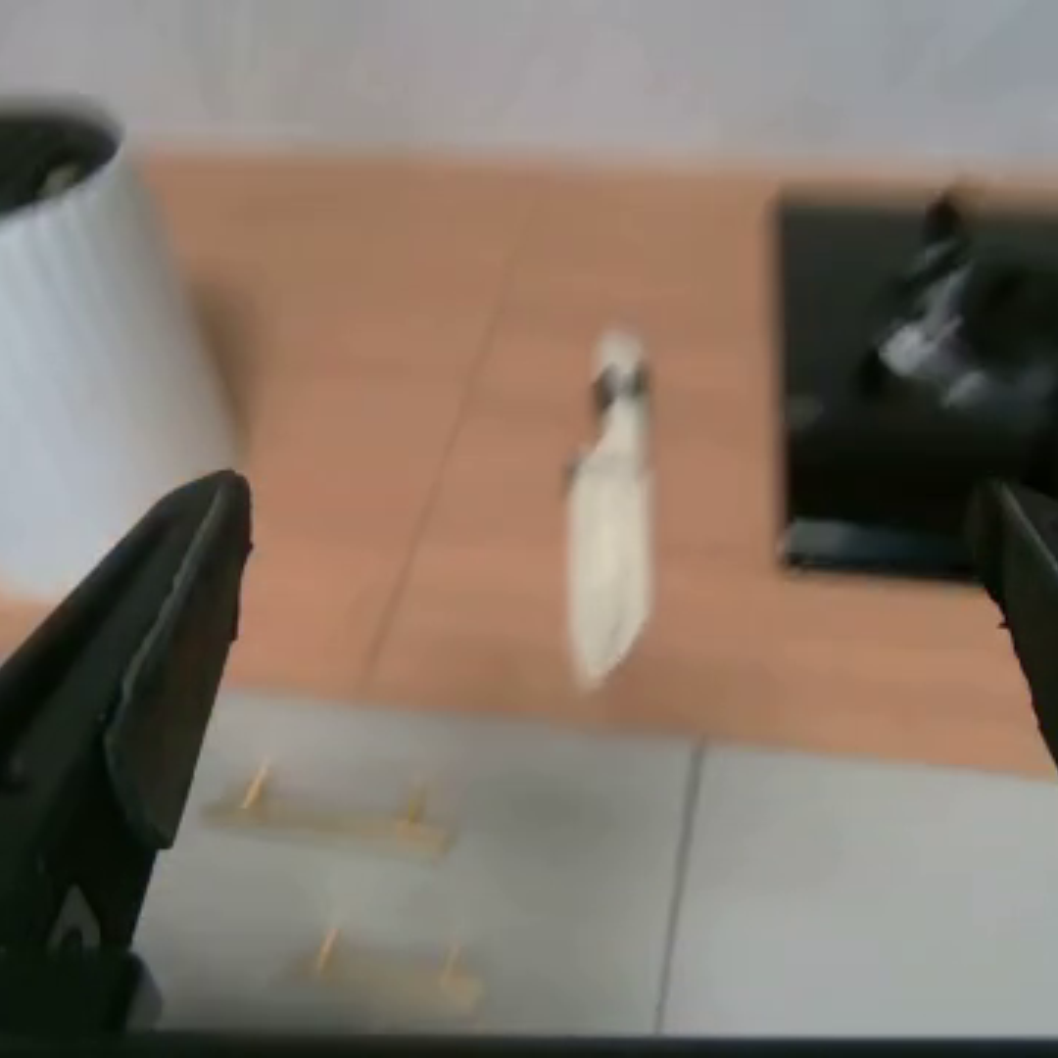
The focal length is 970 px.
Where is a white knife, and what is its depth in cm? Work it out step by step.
Position in the image: (612, 518)
Edge pixels: (571, 511), (650, 511)
Apparent span = 650 - 571 = 79 px
True span ≈ 4.2 cm
Distance from the camera = focal length · true span / apparent span = 970 · 4.2 / 79 = 51.6 cm
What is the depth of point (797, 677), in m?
0.454
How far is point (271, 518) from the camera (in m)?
0.531
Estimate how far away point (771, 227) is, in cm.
75.1
